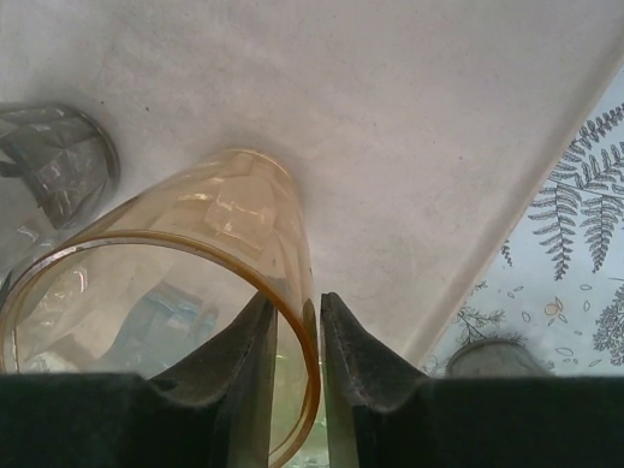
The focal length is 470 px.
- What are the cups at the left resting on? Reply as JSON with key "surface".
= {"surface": "a plain whitish tray or board"}
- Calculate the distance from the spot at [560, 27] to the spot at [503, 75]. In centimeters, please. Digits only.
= 3.0
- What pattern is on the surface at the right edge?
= fern-like leaves
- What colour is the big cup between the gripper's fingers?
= translucent amber
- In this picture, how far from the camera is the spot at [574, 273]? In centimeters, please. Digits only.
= 26.1
